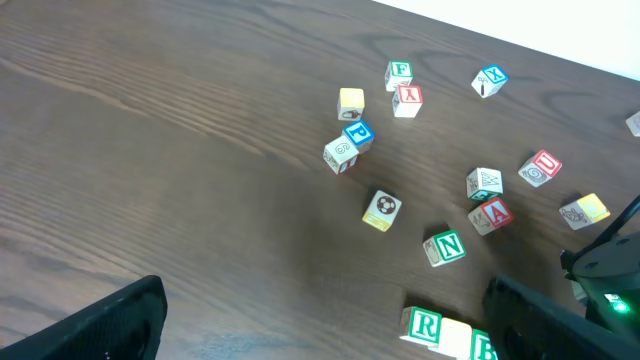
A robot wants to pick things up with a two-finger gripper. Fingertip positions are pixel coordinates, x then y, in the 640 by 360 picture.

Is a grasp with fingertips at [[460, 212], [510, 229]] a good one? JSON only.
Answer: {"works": true}

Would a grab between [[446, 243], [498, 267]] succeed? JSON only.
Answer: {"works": false, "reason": "misses"}

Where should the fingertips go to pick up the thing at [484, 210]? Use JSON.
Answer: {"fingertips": [[456, 214], [514, 227]]}

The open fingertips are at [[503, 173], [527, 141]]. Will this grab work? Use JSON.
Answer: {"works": false, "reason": "slips"}

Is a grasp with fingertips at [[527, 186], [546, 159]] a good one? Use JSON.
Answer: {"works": true}

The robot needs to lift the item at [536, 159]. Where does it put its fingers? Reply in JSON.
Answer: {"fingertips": [[514, 160], [554, 181]]}

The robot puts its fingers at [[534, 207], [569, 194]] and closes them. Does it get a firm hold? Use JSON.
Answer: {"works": false, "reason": "slips"}

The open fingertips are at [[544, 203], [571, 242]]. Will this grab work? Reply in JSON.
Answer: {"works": false, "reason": "misses"}

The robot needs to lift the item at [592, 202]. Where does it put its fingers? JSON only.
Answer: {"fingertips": [[564, 195], [591, 234]]}

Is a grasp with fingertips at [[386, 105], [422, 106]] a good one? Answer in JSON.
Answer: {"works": true}

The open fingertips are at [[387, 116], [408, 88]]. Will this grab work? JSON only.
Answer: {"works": false, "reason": "blocked"}

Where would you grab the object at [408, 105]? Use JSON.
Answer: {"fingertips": [[378, 106], [428, 104]]}

